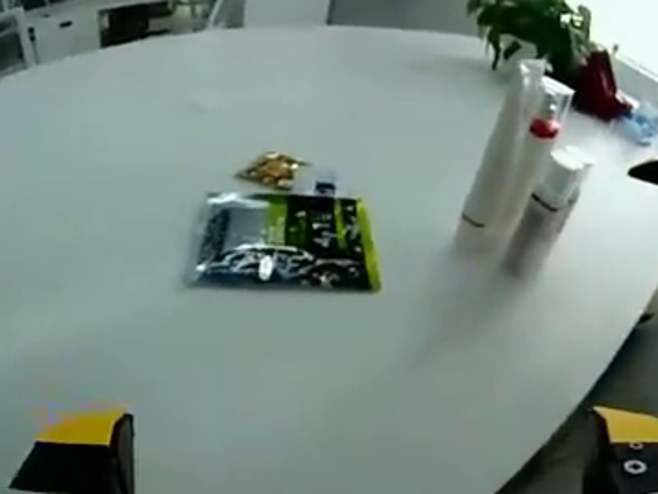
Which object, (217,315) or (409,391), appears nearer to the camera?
(409,391)

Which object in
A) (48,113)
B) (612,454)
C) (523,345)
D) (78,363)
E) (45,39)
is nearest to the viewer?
(612,454)

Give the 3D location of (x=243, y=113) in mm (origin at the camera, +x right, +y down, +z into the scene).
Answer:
(-128, -195, 546)

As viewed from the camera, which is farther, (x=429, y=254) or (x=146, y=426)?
(x=429, y=254)

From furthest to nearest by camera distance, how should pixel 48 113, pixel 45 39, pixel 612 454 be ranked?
pixel 45 39
pixel 48 113
pixel 612 454

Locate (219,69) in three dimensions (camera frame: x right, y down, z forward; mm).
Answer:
(-226, -355, 712)

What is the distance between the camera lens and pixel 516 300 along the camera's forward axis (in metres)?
0.32

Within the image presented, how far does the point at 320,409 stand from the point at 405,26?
3.34m

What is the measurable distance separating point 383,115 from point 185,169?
328 millimetres

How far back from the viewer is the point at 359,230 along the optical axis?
365 millimetres

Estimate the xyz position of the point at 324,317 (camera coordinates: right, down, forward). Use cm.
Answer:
(-0.4, 5.2, 28.6)

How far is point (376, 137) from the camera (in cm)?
52.4

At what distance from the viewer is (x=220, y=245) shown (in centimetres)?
33.0

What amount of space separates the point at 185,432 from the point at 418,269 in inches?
8.96

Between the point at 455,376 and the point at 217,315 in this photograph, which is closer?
the point at 455,376

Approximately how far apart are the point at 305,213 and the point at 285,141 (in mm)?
155

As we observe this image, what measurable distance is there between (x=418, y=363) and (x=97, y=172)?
0.40 metres

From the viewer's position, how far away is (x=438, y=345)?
0.28 metres

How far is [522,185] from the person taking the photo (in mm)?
329

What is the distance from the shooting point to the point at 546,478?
0.20 m

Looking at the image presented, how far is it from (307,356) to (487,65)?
1.15m

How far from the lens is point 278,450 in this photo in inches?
8.13

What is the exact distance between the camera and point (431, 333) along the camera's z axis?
28.2 centimetres
